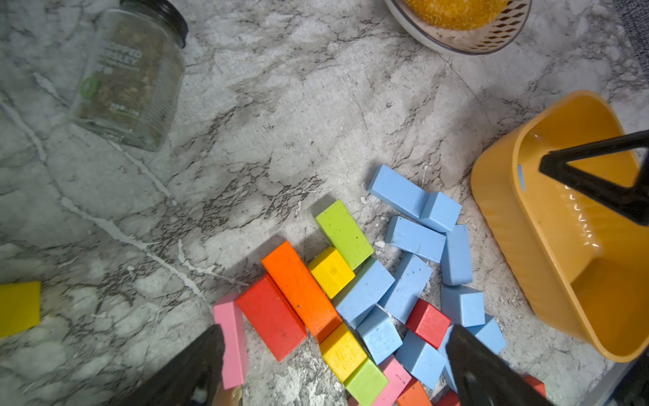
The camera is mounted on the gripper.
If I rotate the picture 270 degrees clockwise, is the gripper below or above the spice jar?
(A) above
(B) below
(A) above
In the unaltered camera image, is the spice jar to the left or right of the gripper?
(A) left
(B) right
(A) left
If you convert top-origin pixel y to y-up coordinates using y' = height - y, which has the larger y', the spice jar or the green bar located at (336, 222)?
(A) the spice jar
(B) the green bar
(A) the spice jar
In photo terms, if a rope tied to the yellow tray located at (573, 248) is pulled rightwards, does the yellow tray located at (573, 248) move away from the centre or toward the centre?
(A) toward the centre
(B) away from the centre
(B) away from the centre
